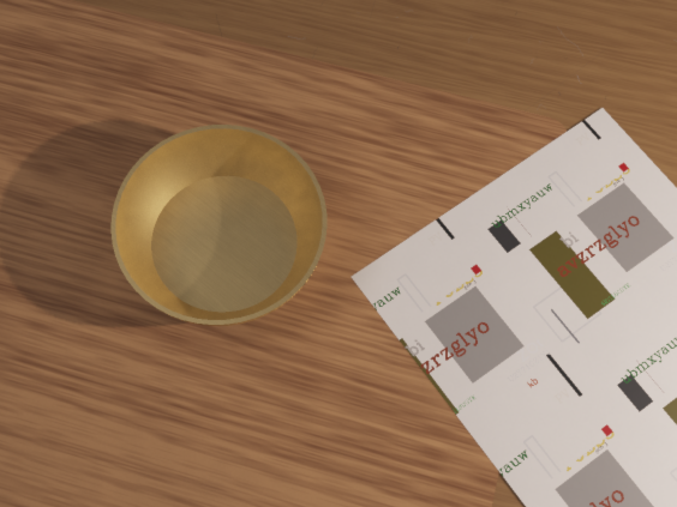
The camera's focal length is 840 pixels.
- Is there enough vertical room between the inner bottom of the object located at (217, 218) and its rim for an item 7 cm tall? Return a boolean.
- false
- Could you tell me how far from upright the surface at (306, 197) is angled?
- 22°
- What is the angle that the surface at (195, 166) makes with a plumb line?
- 30°
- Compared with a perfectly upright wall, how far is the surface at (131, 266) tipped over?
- 18°
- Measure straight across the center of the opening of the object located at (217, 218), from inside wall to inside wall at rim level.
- 12 cm
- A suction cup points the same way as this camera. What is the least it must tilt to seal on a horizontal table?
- 20°
